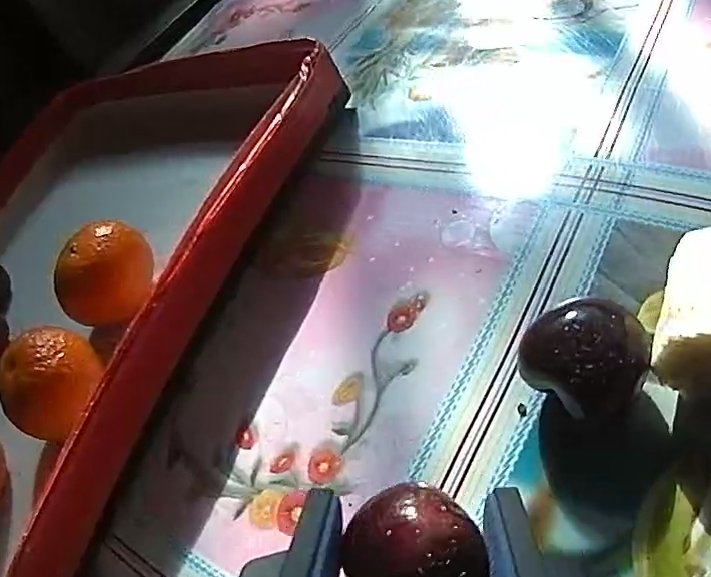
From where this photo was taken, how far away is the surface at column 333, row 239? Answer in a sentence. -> The depth of the surface at column 333, row 239 is 19.2 centimetres.
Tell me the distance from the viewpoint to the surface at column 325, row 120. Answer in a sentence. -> Measured from the camera, the surface at column 325, row 120 is 22.1 centimetres away.
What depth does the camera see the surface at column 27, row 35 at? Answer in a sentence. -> The depth at the surface at column 27, row 35 is 147.7 centimetres.
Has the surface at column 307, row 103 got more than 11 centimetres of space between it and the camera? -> yes
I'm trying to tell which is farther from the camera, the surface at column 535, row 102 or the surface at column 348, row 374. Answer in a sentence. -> Looking at the surface at column 535, row 102 and the surface at column 348, row 374, the one further back is the surface at column 535, row 102.
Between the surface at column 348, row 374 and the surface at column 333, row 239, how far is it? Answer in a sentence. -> In the real scene, the surface at column 333, row 239 and the surface at column 348, row 374 are separated by 5.0 centimetres, point to point.
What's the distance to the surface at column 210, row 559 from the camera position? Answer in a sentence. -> In camera coordinates, the surface at column 210, row 559 has a depth of 14.2 centimetres.
